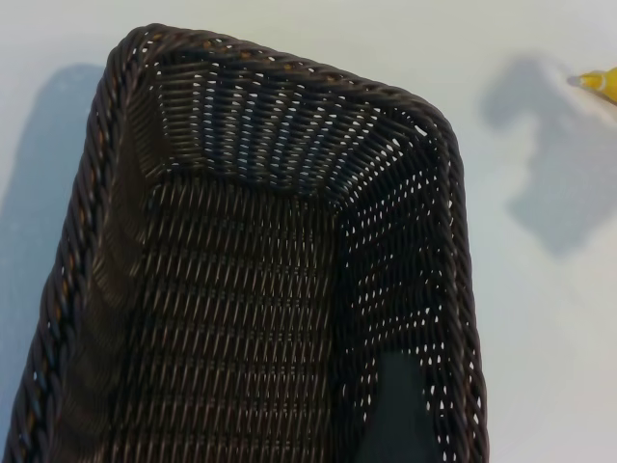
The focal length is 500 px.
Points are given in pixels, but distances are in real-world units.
What's the distance between the point at x=549, y=97 and the point at x=600, y=343?
0.288 m
What depth does the camera see the point at x=577, y=136 at?
0.594 m
What depth does the camera see the point at x=600, y=343 at?
0.500 m
depth from camera for the point at x=549, y=97
0.601 m
